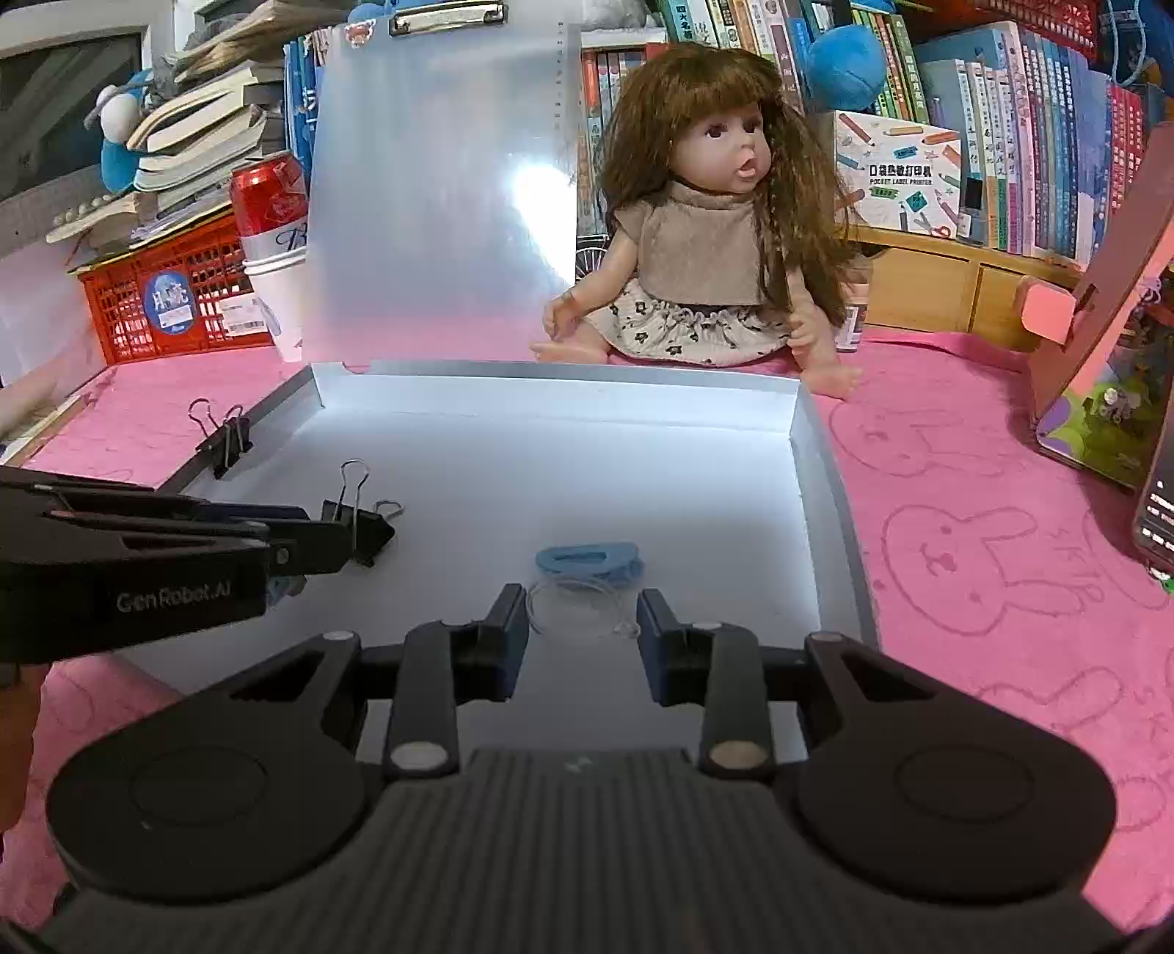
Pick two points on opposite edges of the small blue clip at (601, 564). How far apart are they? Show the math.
Physical size: about 3.9 cm
Edges: (536, 564), (643, 564)
Apparent size = 643 - 536 = 107 px
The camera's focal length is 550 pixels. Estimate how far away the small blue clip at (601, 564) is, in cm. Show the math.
Distance from the camera = focal length * physical size / apparent size = 550 * 3.9 / 107 = 20.0 cm
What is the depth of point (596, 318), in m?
0.370
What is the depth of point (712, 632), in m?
0.096
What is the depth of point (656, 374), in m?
0.280
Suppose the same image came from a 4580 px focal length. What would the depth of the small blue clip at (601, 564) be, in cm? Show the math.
Distance from the camera = focal length * physical size / apparent size = 4580 * 3.9 / 107 = 166.9 cm
